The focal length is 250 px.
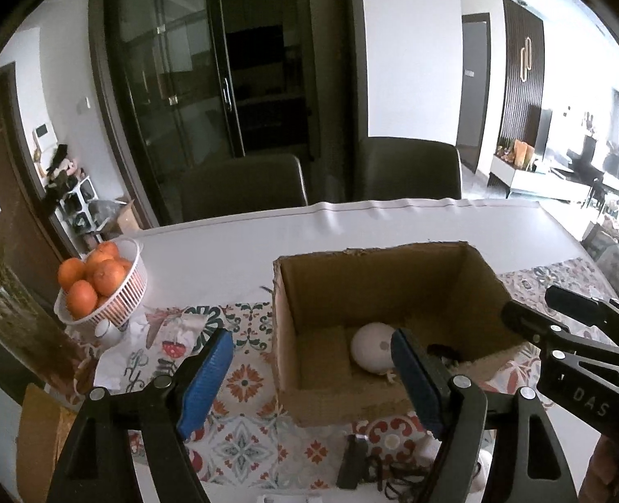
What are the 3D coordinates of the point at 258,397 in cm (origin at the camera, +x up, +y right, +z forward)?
(-18.9, -6.7, 28.3)

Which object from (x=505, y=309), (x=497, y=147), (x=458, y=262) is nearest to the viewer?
(x=505, y=309)

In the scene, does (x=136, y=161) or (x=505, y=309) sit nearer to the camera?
(x=505, y=309)

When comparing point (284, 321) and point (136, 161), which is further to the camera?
point (136, 161)

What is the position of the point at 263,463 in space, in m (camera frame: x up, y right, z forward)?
(-0.248, -0.056, 0.215)

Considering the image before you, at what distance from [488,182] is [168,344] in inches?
121.50

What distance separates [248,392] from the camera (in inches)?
11.38

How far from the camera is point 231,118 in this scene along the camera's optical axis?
4.095 feet

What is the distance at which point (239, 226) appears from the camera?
58.7cm

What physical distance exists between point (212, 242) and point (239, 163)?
23.6cm

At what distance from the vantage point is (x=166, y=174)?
4.732 feet

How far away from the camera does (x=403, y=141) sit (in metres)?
0.721

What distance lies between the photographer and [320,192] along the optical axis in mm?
1751

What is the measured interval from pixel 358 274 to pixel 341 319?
0.090 meters

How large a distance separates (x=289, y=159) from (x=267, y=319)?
42.5 centimetres

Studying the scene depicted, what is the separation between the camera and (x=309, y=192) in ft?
5.737

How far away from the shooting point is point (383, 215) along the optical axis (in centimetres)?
57.3

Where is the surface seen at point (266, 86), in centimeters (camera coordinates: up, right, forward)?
(98.1, -25.1, 124.3)

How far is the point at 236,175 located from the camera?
637 millimetres

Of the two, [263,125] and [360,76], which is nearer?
[360,76]

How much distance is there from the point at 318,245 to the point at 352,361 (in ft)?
0.853

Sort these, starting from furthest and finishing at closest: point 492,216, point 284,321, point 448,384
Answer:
point 492,216 > point 284,321 > point 448,384

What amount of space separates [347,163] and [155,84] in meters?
1.357
